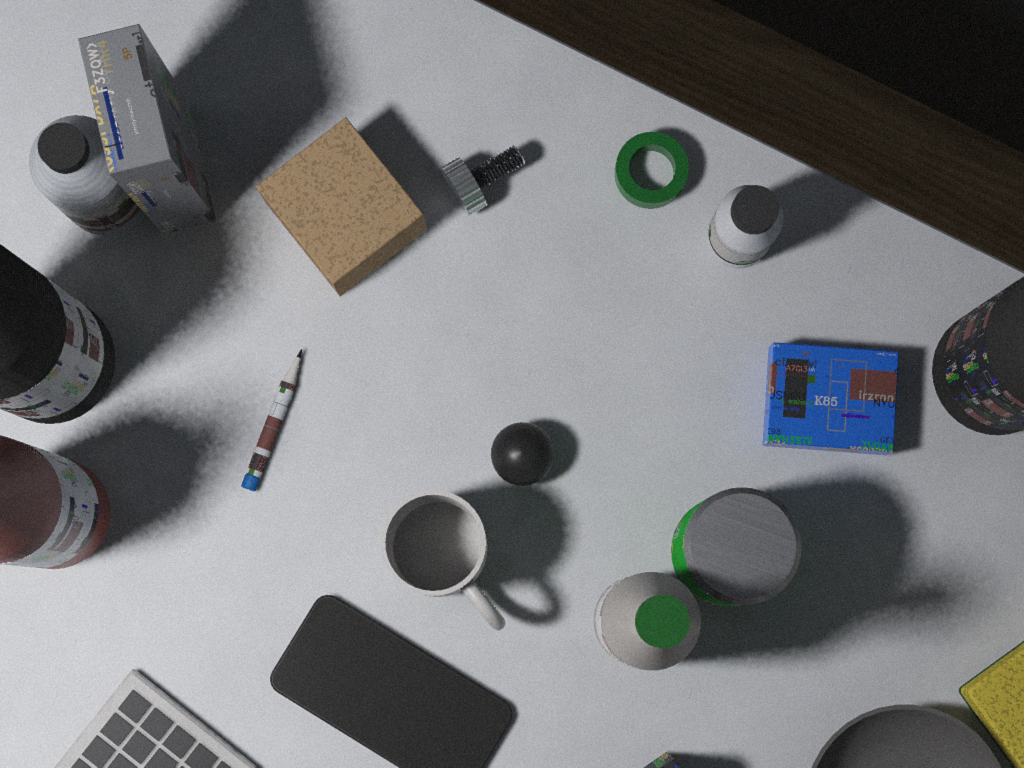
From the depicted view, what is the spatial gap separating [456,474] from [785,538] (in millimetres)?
241

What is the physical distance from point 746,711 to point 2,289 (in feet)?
1.868

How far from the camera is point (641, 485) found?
137.6 centimetres

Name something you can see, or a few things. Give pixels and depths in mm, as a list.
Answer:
- bottle (80, 176): 1279 mm
- box (342, 206): 1341 mm

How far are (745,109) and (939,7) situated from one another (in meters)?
0.338

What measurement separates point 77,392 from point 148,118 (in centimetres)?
20.8

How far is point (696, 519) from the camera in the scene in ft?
4.146

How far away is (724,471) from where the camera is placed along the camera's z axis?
4.517 feet

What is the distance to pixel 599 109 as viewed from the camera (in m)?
1.406

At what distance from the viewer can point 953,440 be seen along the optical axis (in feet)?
4.526

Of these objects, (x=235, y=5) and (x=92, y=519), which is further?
(x=235, y=5)

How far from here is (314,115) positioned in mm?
1405

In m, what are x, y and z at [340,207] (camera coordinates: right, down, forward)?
(-0.114, -0.117, 1.341)

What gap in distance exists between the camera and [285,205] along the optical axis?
1.341 meters

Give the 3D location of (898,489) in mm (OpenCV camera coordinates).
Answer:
(264, 72, 1375)

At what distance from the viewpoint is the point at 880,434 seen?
1.351m
